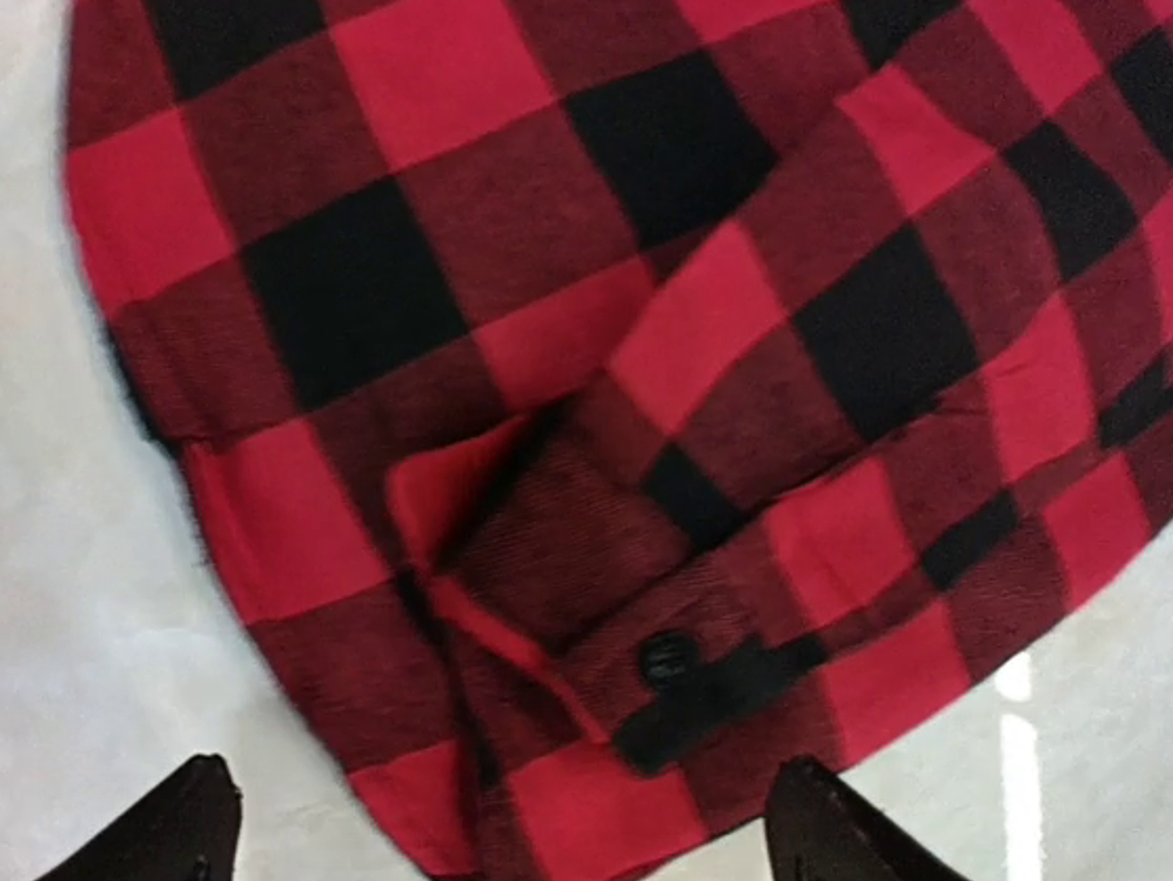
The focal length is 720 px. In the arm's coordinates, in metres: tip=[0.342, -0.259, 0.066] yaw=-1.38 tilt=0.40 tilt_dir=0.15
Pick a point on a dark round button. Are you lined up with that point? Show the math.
Dark round button: at (669, 654)
Where the gripper would land: (497, 670)
Gap right in the picture ~ 0.034 m
Gap up in the picture ~ 0.007 m
Picture right, in the arm's axes = (cos(yaw), sin(yaw)) = (cos(-1.38), sin(-1.38)) = (0.190, -0.982)
Picture up, in the arm's axes = (-sin(yaw), cos(yaw)) = (0.982, 0.190)
Move = gap right * picture right + gap up * picture up = 0.034 * (0.190, -0.982) + 0.007 * (0.982, 0.190) = (0.013, -0.032) m
Target = tip + move = (0.342, -0.259) + (0.013, -0.032) = (0.355, -0.291) m
Distance to move = sqrt(0.013**2 + (-0.032)**2) = 0.035 m
Lined up (within 0.02 m)? 0.035 >= 0.02, so no
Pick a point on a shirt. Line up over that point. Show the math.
Shirt: at (646, 339)
Where the gripper would land: (497, 670)
Gap right in the picture ~ 0.028 m
Gap up in the picture ~ 0.069 m
Picture right, in the arm's axes = (cos(yaw), sin(yaw)) = (cos(-1.38), sin(-1.38)) = (0.190, -0.982)
Picture up, in the arm's axes = (-sin(yaw), cos(yaw)) = (0.982, 0.190)
Move = gap right * picture right + gap up * picture up = 0.028 * (0.190, -0.982) + 0.069 * (0.982, 0.190) = (0.073, -0.014) m
Target = tip + move = (0.342, -0.259) + (0.073, -0.014) = (0.415, -0.273) m
Distance to move = sqrt(0.073**2 + (-0.014)**2) = 0.074 m
Lined up already (within 0.02 m)? 0.074 >= 0.02, so no
